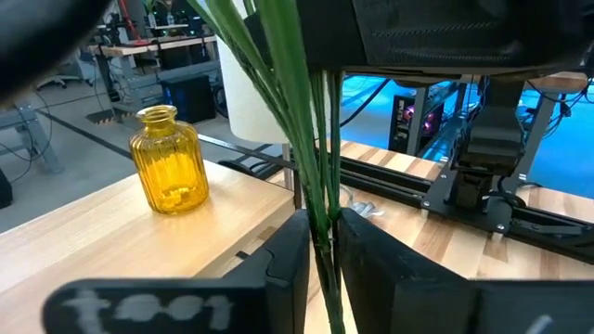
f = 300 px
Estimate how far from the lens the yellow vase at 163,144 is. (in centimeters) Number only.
26.6
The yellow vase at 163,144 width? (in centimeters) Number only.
5.6
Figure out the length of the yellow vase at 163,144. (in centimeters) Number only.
10.2
